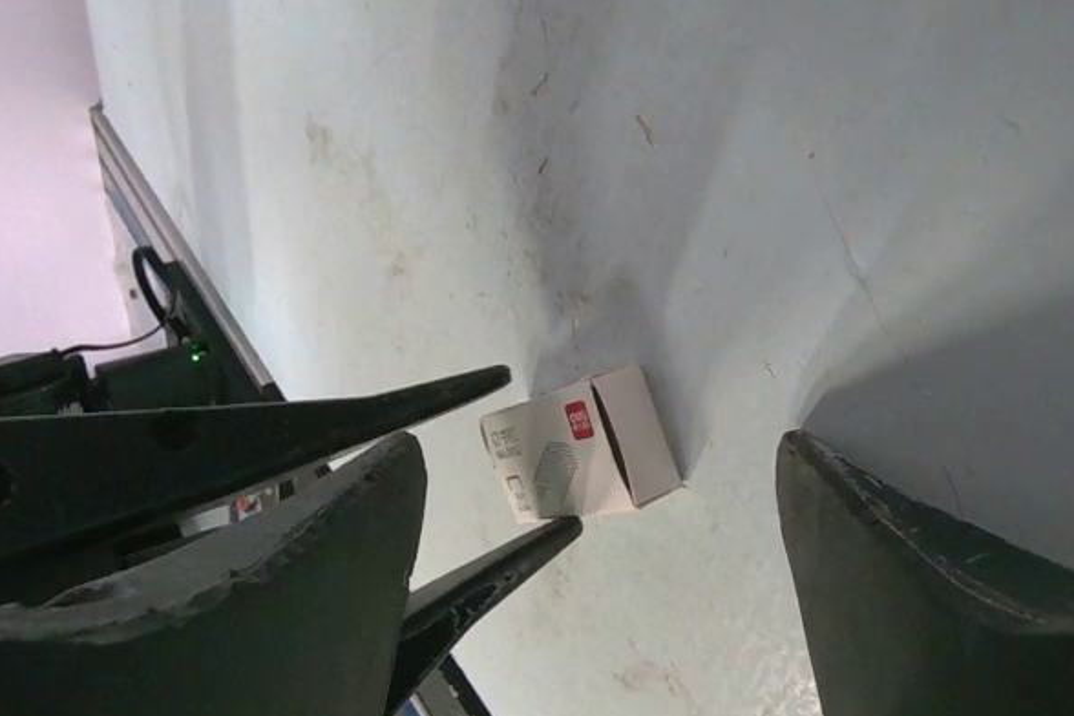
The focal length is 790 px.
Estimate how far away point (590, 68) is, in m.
0.167
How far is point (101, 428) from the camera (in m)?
0.130
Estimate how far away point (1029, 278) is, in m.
0.109
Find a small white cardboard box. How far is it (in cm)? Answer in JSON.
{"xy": [576, 441], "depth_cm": 17.9}
